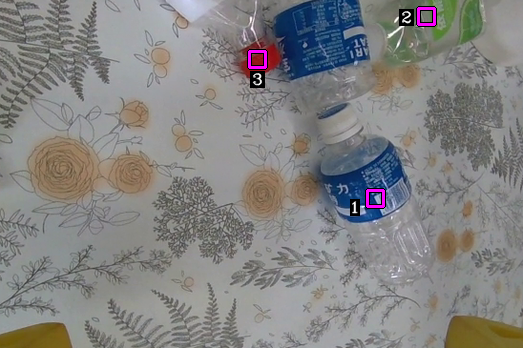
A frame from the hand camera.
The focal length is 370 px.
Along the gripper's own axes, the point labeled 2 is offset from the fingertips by 14 cm right, 8 cm up and 27 cm forward.
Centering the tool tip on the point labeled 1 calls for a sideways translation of 9 cm right.
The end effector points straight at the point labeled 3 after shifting 0 cm right and 5 cm up.
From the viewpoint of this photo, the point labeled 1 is 28 cm away.
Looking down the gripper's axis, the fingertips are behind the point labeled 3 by 21 cm.
